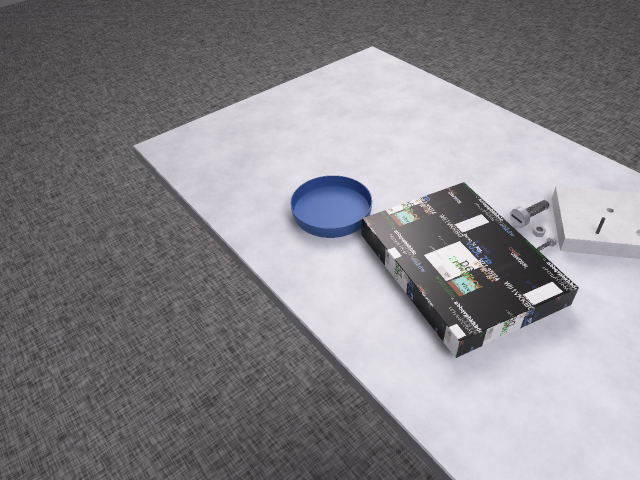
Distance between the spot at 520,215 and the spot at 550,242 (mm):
58 mm
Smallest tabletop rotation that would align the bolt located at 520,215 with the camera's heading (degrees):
63°
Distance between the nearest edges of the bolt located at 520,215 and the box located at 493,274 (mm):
34 mm
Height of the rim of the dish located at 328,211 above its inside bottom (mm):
20 mm
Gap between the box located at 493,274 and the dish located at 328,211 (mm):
10 mm
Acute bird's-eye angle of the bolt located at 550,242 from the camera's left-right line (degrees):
32°
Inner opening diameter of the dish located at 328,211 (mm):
127 mm
